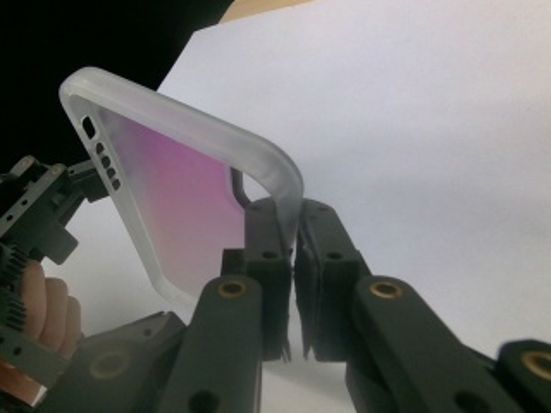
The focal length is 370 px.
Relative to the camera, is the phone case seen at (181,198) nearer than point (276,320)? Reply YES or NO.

NO.

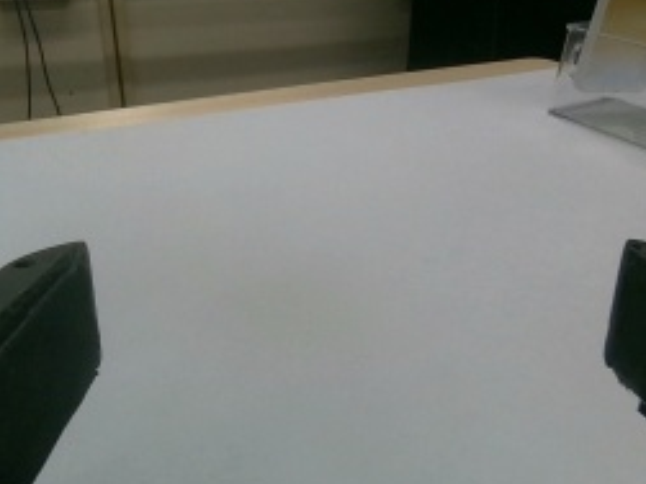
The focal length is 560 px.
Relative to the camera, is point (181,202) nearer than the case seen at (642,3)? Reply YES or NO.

YES.

